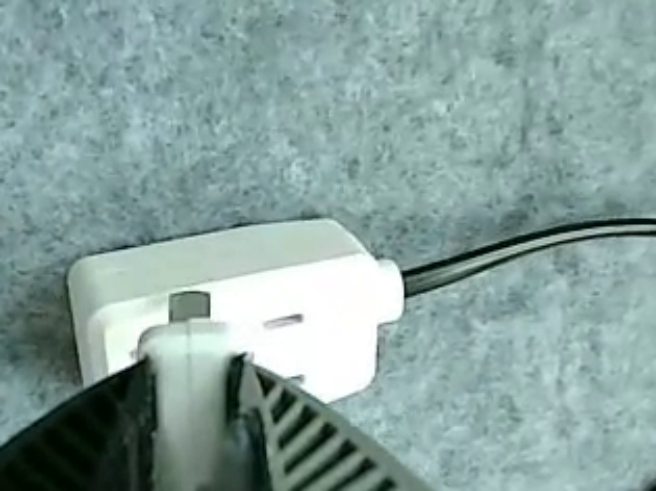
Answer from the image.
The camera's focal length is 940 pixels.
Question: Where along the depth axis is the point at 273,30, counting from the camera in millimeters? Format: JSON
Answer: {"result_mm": 148}

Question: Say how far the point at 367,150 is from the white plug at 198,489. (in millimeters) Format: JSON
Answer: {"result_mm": 69}

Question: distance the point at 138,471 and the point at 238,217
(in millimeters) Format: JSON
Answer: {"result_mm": 56}

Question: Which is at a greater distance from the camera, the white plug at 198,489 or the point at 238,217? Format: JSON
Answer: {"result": "point at 238,217"}

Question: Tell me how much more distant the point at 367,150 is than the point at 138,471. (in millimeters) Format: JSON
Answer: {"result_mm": 47}

